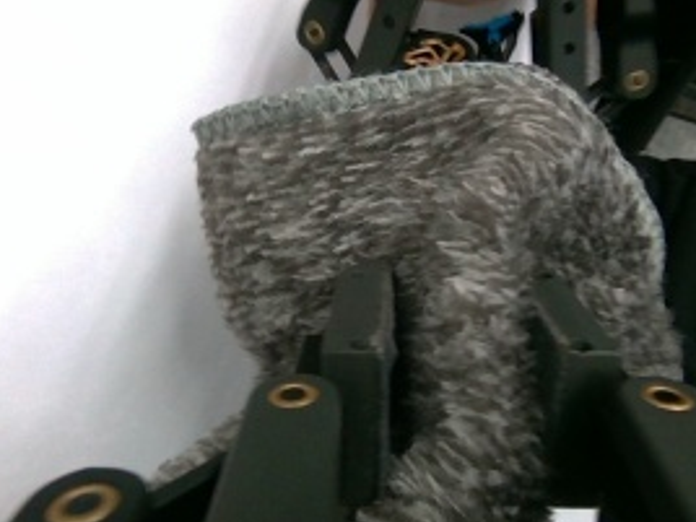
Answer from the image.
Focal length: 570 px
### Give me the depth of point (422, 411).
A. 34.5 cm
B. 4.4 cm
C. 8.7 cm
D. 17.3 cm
C

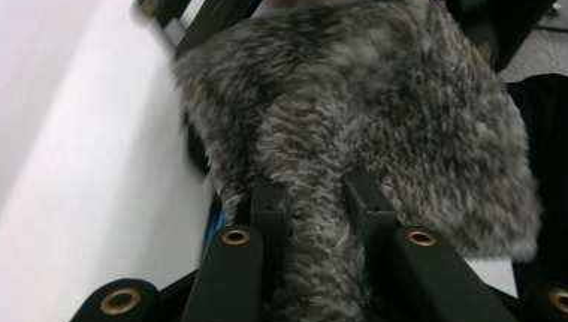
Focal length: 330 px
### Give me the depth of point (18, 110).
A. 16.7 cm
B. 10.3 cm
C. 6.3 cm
A

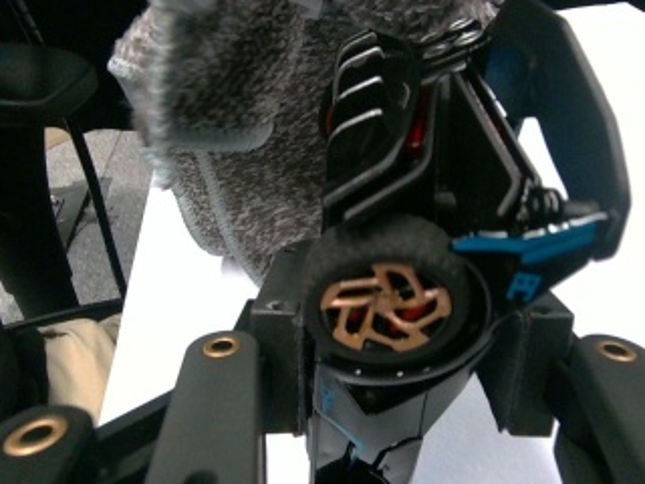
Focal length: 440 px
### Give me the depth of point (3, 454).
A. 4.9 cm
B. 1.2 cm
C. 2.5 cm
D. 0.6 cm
A

